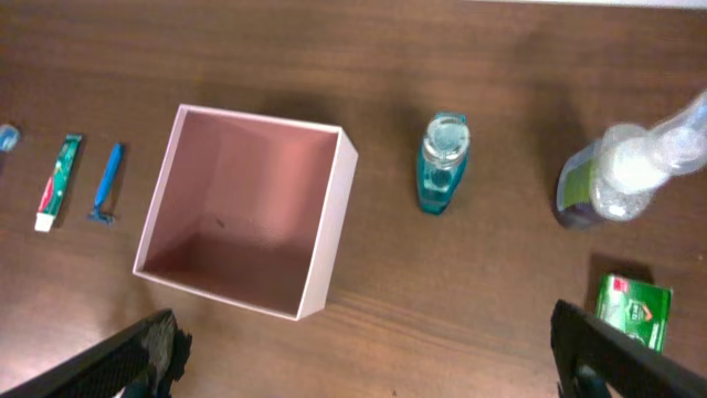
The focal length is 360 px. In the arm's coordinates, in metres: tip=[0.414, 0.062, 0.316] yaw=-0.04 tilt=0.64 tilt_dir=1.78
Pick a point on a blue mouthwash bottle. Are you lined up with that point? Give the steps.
Blue mouthwash bottle: pixel (443, 156)
Where the gripper would land if lowered vertically: (403, 283)
Offset right in the picture ≈ 0.037 m
Offset up in the picture ≈ 0.094 m
Picture right, in the arm's axes = (cos(yaw), sin(yaw)) = (cos(-0.04), sin(-0.04)) = (0.999, -0.040)
Picture up, in the arm's axes = (-sin(yaw), cos(yaw)) = (0.040, 0.999)
Move = offset right × picture right + offset up × picture up = 0.037 × (0.999, -0.040) + 0.094 × (0.040, 0.999) = (0.041, 0.092) m
Target = tip + move = (0.414, 0.062) + (0.041, 0.092) = (0.455, 0.154) m
Distance to move = √(0.041² + 0.092²) = 0.101 m
Lined up (within 0.02 m)? 0.101 ≥ 0.02, so no
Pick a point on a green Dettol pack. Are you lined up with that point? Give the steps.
Green Dettol pack: pixel (634, 302)
Where the gripper would land if lowered vertically: (403, 283)
Offset right in the picture ≈ 0.217 m
Offset up in the picture ≈ -0.014 m
Picture right, in the arm's axes = (cos(yaw), sin(yaw)) = (cos(-0.04), sin(-0.04)) = (0.999, -0.040)
Picture up, in the arm's axes = (-sin(yaw), cos(yaw)) = (0.040, 0.999)
Move = offset right × picture right + offset up × picture up = 0.217 × (0.999, -0.040) + (-0.014) × (0.040, 0.999) = (0.216, -0.023) m
Target = tip + move = (0.414, 0.062) + (0.216, -0.023) = (0.630, 0.039) m
Distance to move = √(0.216² + (-0.023)²) = 0.217 m
Lined up (within 0.02 m)? 0.217 ≥ 0.02, so no
